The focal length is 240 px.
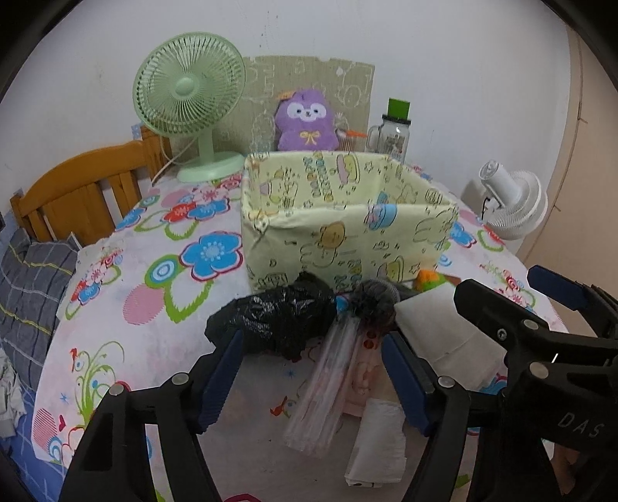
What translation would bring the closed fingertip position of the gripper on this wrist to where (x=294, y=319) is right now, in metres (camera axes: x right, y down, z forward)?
(-0.012, 0.001, 0.039)

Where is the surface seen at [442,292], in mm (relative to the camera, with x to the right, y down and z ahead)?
(107, 19, 173)

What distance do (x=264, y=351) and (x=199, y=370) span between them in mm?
113

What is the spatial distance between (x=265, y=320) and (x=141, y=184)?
2.302 feet

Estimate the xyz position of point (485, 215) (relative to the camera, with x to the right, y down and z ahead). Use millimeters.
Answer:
(604, -188, 647)

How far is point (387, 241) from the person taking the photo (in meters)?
0.20

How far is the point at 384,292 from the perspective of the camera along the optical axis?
0.18 m

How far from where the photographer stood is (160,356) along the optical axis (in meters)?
0.17

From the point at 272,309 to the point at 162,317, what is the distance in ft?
0.42

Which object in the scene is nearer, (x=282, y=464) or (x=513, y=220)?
(x=282, y=464)

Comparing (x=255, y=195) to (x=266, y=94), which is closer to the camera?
(x=255, y=195)

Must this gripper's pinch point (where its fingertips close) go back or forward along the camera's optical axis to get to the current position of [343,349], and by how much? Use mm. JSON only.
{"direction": "forward", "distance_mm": 23}

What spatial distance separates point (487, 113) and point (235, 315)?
3.220 feet

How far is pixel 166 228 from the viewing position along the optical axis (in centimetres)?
31.2

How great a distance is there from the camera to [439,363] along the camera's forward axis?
0.13m

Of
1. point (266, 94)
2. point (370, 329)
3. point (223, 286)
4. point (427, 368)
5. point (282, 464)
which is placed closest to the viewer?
point (427, 368)

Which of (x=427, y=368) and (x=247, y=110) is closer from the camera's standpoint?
(x=427, y=368)

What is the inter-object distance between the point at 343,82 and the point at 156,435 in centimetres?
74.9

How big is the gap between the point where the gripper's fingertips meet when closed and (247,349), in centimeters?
6.2

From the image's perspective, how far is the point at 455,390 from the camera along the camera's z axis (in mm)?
63

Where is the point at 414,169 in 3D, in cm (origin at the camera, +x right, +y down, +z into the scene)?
(28.5, -27.8, 57.3)

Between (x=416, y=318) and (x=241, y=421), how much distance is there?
147mm

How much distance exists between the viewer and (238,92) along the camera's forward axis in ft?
1.09

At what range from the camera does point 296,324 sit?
0.17 metres

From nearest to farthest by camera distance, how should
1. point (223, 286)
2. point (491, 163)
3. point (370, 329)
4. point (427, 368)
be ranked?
point (427, 368) → point (370, 329) → point (223, 286) → point (491, 163)

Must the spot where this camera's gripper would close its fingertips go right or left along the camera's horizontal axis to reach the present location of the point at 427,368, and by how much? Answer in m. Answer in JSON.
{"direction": "right", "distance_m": 0.045}

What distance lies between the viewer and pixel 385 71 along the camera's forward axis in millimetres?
460
